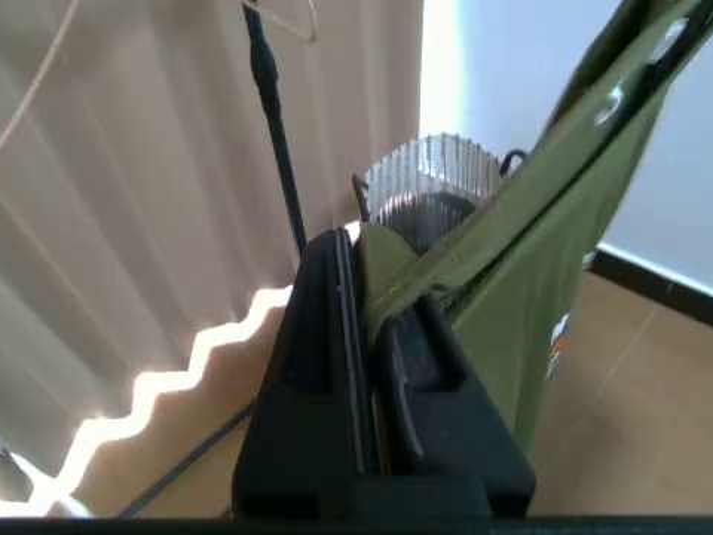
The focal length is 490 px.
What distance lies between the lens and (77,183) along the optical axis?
0.821m

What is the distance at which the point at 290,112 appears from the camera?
1.123m

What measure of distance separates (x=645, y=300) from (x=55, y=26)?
56.59 inches

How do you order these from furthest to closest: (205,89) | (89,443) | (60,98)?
1. (89,443)
2. (205,89)
3. (60,98)

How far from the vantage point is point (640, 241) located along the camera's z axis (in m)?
1.290

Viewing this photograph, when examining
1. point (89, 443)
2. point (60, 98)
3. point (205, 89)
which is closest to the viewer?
point (60, 98)

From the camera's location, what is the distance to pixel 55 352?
93.4 centimetres

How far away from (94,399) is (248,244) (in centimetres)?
51.0

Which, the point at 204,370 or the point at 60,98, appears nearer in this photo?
the point at 60,98

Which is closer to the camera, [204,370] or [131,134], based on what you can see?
[131,134]

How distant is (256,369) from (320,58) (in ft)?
2.571

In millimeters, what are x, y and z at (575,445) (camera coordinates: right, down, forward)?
(468, 382, 1075)

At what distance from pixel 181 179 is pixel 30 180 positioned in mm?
284

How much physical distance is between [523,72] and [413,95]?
31.7 cm

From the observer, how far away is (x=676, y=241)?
123.6cm

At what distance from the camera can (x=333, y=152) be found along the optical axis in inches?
51.07

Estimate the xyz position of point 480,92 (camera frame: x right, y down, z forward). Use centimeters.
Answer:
(33.9, -48.2, 136.1)

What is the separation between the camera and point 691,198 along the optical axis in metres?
1.159

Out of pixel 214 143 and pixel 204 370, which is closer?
pixel 214 143

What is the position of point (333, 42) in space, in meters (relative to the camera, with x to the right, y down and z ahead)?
(-0.055, -0.526, 1.124)

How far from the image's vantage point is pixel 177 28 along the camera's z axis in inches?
32.94

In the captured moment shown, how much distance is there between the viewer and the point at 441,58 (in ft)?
4.488

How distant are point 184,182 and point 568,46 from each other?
0.923 metres
